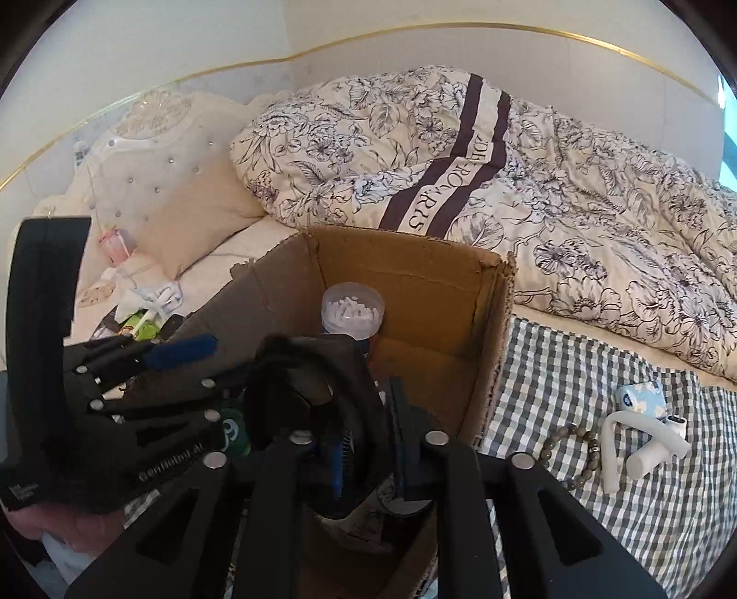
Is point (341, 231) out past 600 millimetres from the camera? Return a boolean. false
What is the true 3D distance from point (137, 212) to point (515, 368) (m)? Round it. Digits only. 1.17
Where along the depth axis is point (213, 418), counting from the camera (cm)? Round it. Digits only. 10
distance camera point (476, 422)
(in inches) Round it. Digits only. 5
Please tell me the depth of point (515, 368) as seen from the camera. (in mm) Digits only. 301
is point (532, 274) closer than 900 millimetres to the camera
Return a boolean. true
